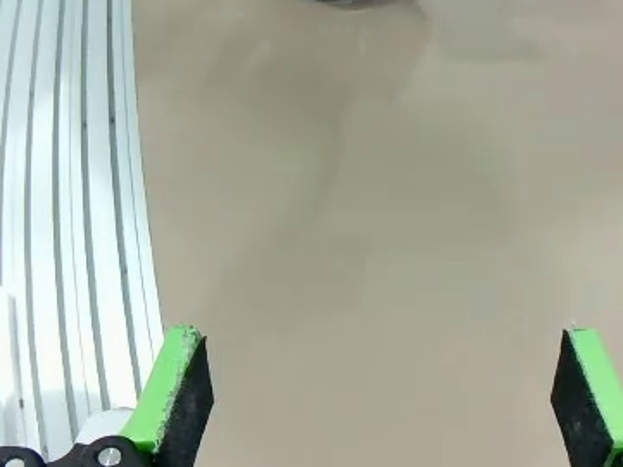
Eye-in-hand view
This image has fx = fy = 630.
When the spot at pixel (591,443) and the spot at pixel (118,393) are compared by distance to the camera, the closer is the spot at pixel (591,443).
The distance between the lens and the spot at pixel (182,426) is 11.7 cm.
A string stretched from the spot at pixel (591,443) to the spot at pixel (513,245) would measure 29.8 cm.
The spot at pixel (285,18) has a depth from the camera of 48.0 cm.
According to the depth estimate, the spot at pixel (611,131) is 43.9 cm from the camera.
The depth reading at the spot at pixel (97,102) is 61.8 cm.
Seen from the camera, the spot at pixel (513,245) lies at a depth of 39.4 cm.
